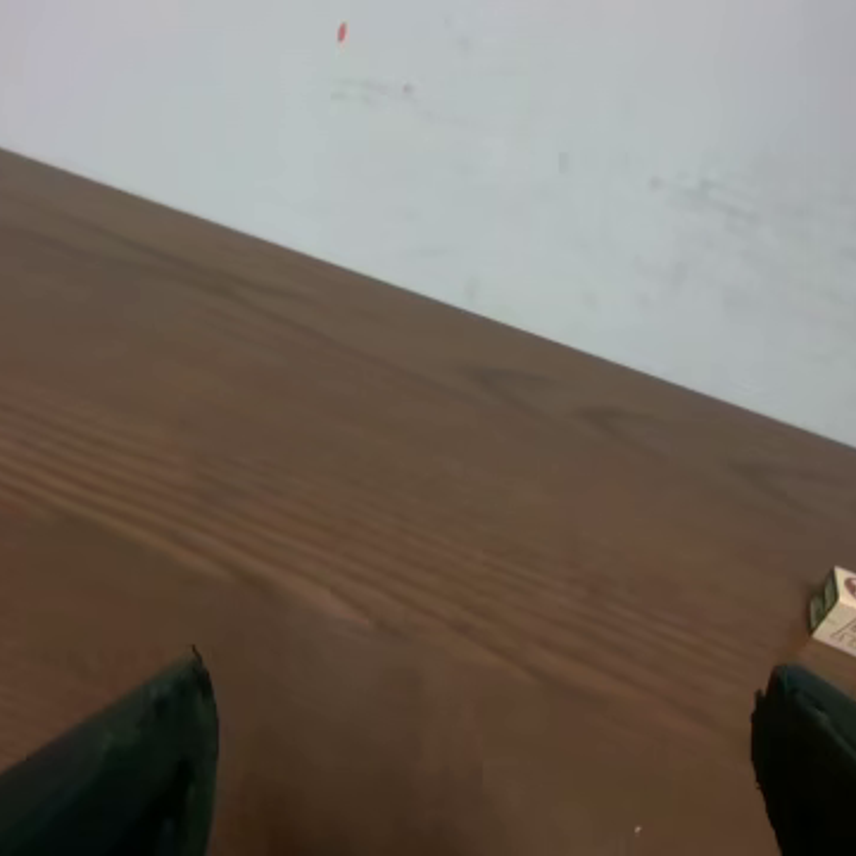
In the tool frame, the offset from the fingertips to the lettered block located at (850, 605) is 18.1 centimeters right, 17.6 centimeters down and 23.7 centimeters forward.
